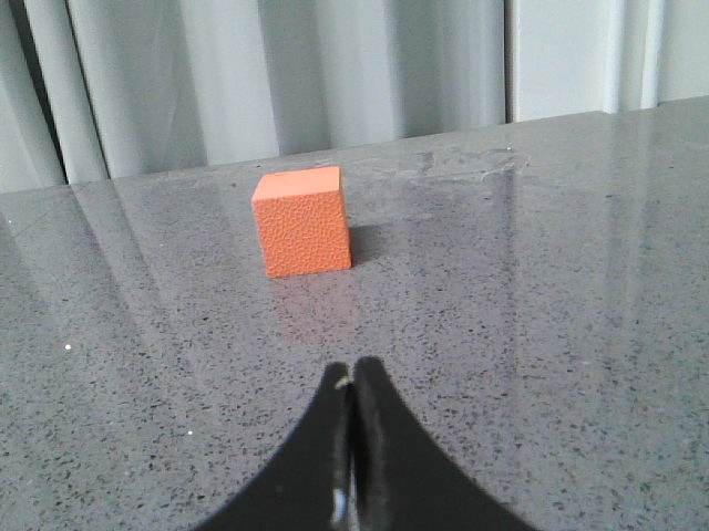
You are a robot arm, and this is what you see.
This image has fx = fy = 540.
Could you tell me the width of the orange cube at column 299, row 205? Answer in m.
About 0.059 m.
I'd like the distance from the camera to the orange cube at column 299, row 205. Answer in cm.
About 35.2 cm.
